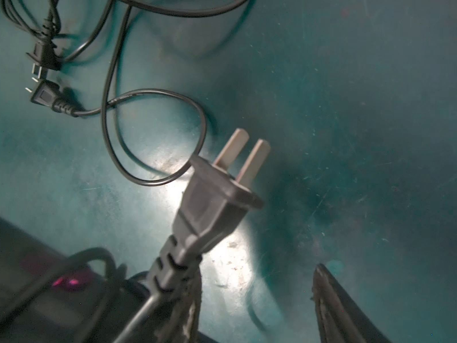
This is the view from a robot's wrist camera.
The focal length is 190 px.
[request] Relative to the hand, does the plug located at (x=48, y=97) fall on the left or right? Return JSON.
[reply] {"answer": "left"}
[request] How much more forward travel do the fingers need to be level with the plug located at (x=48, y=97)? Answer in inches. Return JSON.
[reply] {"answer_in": 6.3}
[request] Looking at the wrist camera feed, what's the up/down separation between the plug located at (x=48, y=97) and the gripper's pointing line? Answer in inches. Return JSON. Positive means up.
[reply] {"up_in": 2.3}
